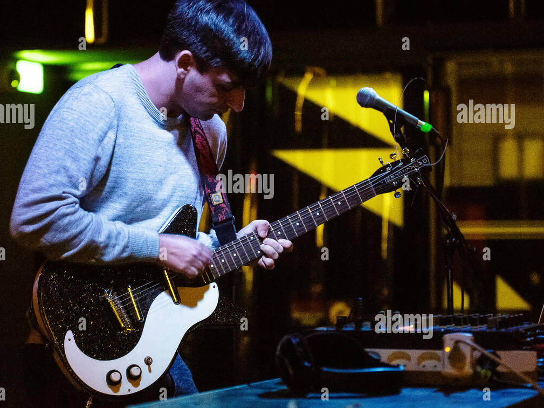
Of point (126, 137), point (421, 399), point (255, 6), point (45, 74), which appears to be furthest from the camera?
point (45, 74)

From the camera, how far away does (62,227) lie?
170 cm

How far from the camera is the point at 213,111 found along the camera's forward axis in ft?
6.63

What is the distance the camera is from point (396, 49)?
14.0 ft

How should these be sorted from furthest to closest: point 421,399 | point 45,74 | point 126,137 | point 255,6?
1. point 45,74
2. point 255,6
3. point 126,137
4. point 421,399

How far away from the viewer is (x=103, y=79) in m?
1.91

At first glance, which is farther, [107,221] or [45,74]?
[45,74]

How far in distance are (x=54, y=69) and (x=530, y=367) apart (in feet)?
11.8

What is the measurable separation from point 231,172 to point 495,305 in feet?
6.05

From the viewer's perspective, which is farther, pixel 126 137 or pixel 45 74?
pixel 45 74

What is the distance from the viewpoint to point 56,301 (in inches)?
68.8

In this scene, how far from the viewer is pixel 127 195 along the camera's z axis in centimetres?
189

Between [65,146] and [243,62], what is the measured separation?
21.5 inches

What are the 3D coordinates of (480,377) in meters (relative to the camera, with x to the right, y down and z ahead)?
(0.49, 0.41, 1.69)

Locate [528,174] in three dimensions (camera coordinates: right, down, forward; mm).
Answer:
(1570, -178, 4421)

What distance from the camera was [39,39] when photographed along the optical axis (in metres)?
3.89

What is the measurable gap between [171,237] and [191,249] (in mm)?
60

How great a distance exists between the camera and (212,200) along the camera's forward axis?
2.16 metres

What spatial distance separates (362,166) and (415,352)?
9.24 ft

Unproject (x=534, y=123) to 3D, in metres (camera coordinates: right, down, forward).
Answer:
(1.61, -0.50, 4.43)

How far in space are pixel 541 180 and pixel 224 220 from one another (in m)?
2.87

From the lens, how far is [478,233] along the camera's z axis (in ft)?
14.5
